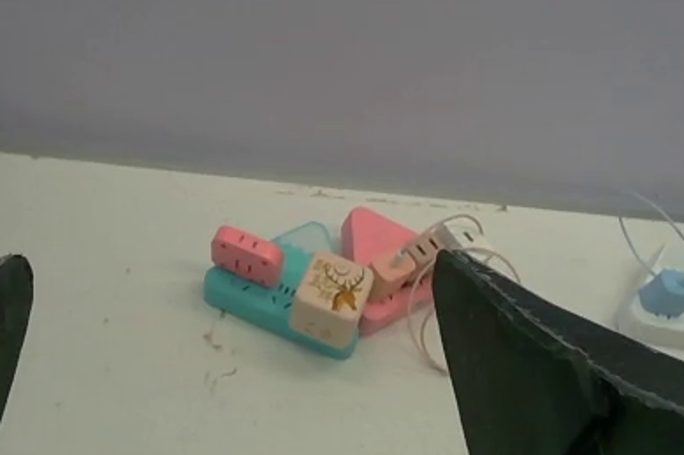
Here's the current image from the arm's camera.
- In the camera's frame, what displacement brings the teal block at column 266, row 308 to where the beige cube at column 333, row 292 is? Give left/right, up/down and forward/back. (Unit: centimetres)
= 5.6 right, 2.5 up and 5.0 back
- Going from the pink block at column 238, row 252 to the beige cube at column 333, row 292, what are the camera-frame left/right, up/down and forward/back distances? (Unit: centimetres)
= 8.0 right, 2.8 down and 3.5 back
- Quick check: is the beige cube at column 333, row 292 less than 2.6cm wide? True or false?
= false
